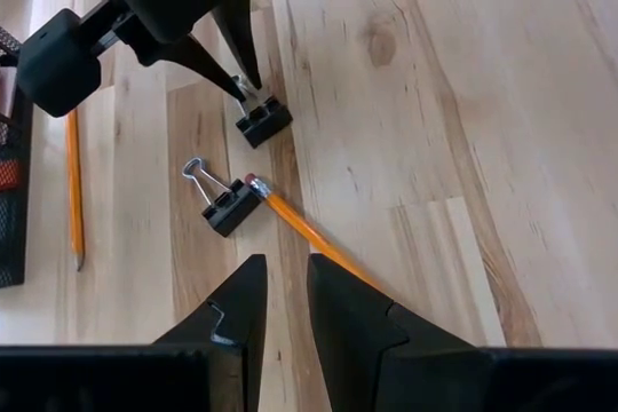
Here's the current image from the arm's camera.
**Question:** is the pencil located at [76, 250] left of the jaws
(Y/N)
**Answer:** Y

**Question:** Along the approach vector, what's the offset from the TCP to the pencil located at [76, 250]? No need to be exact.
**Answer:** Roughly 5 inches ahead of the tips.

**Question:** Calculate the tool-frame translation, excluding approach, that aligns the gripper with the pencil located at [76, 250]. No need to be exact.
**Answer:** To line the gripper up with the pencil located at [76, 250] in its own frame, it should move 5 inches to the left and 2 inches down.

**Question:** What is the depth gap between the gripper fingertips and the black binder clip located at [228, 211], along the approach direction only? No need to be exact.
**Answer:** 5 inches along the approach axis.

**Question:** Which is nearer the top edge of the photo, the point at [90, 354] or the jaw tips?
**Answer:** The jaw tips are closer to the top edge than the point at [90, 354].

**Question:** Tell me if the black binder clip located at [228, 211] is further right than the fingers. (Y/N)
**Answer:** N

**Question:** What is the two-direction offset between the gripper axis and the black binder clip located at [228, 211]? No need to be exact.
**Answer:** Move the gripper 1 inch left and 1 inch down.

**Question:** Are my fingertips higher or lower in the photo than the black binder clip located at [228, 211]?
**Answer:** The fingertips are lower in the photo.

